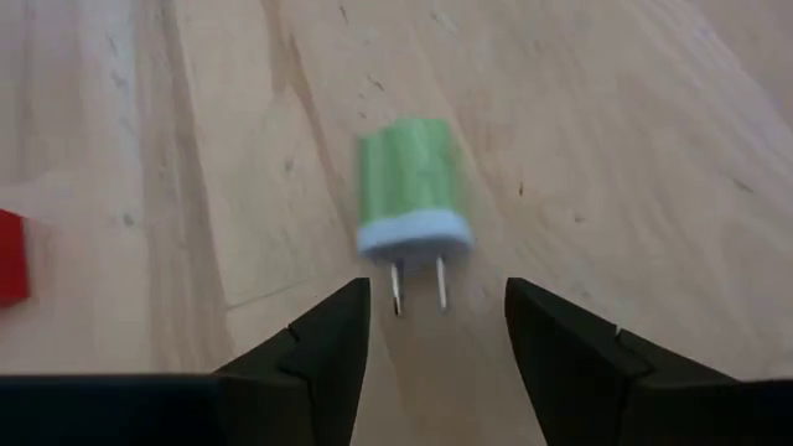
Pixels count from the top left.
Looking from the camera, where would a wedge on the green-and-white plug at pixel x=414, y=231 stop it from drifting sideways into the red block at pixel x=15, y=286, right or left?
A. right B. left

B

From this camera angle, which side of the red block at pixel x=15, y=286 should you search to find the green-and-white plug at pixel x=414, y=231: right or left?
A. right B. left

A

